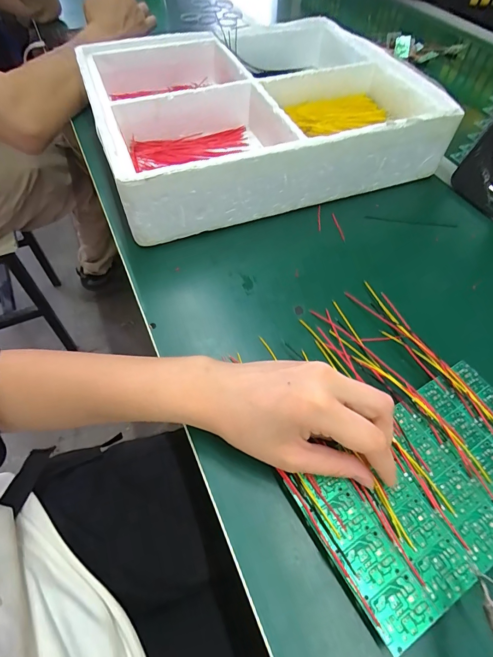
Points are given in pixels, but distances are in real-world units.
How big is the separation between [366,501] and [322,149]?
0.311 m

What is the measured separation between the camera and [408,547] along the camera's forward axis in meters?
0.215

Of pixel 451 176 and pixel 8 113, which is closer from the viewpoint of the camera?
pixel 451 176

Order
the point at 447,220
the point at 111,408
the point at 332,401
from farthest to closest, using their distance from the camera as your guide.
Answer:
the point at 447,220, the point at 111,408, the point at 332,401

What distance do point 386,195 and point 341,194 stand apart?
6.2 cm

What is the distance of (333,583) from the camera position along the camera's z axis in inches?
8.52

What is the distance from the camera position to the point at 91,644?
0.274 meters

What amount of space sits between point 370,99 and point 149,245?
35.2cm

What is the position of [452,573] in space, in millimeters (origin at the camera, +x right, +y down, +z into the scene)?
(119, 141, 207)

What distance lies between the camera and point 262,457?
0.225 m

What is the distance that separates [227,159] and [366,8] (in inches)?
42.21

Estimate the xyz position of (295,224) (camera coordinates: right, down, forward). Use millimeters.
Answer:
(55, -117, 402)

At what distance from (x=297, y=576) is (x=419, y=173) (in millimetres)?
438

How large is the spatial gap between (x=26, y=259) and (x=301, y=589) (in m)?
1.369

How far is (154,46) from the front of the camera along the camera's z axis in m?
0.502

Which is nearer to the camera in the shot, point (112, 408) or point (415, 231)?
point (112, 408)

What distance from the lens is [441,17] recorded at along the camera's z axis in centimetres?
92.0

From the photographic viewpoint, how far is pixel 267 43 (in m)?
0.526

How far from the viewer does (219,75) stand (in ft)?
1.645

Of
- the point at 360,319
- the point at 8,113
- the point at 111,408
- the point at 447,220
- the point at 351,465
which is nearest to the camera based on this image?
the point at 351,465

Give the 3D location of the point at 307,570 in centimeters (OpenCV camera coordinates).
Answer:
(3.7, 14.7, 21.8)

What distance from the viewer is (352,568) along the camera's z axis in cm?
20.9

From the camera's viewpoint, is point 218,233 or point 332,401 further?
point 218,233
